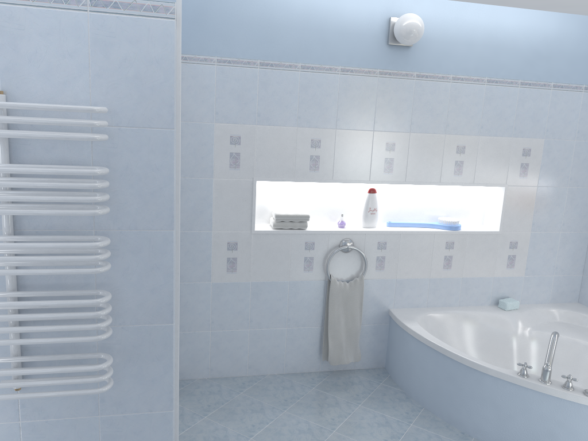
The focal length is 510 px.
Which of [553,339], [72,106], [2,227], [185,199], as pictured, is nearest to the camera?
[72,106]

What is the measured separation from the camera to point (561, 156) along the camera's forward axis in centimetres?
361

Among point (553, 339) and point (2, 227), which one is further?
point (553, 339)

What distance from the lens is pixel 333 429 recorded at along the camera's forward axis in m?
2.90

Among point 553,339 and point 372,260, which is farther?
point 372,260

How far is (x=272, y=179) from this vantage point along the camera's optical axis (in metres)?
3.19

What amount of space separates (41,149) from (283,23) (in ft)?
6.16

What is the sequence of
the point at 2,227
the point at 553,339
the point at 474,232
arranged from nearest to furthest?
1. the point at 2,227
2. the point at 553,339
3. the point at 474,232

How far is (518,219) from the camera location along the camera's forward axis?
3.64 m

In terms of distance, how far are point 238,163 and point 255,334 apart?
114cm

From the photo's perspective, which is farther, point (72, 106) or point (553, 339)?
point (553, 339)

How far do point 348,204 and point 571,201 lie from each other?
1.65 meters

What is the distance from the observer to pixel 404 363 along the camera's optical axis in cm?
334

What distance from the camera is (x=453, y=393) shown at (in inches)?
117

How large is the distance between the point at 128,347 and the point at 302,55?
2.06 meters

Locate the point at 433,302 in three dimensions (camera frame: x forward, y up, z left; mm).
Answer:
(3630, -587, -993)

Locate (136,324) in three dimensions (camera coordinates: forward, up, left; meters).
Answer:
(1.74, -0.35, 0.54)

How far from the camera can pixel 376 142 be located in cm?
329

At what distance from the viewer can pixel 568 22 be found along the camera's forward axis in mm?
3412

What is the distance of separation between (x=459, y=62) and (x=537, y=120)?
0.72 m

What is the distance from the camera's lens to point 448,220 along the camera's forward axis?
3556 mm

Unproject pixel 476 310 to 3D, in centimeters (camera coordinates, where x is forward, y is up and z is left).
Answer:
(362, -64, -130)

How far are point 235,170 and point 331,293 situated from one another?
1021 millimetres
